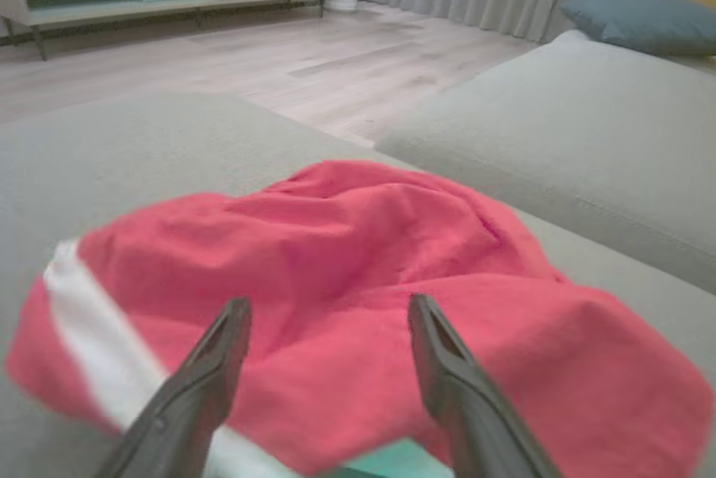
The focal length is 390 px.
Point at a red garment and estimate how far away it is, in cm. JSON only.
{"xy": [362, 234], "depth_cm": 19.6}
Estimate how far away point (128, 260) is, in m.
0.16
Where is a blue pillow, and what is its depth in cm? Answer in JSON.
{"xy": [658, 25], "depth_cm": 112.5}
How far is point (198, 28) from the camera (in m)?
2.27
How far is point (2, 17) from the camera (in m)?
1.73
